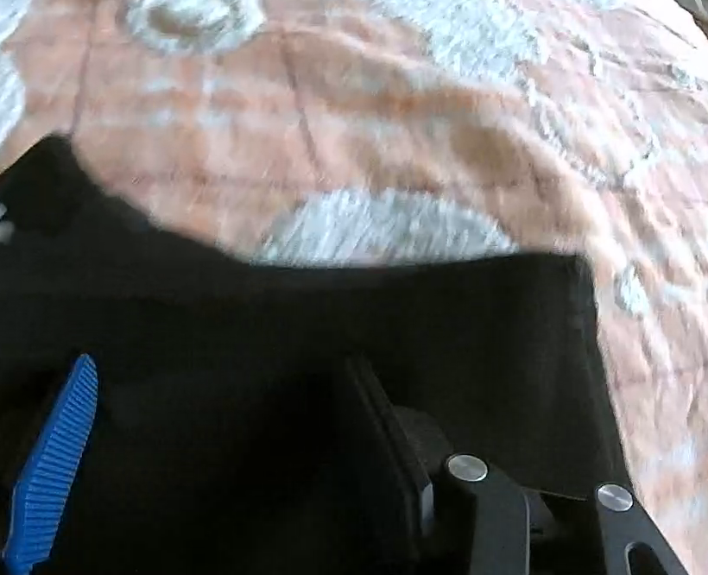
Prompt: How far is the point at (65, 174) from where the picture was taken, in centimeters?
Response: Depth: 12.5 cm.

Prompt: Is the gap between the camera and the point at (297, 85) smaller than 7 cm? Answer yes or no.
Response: No

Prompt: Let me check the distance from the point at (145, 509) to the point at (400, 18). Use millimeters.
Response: About 223 mm apart.

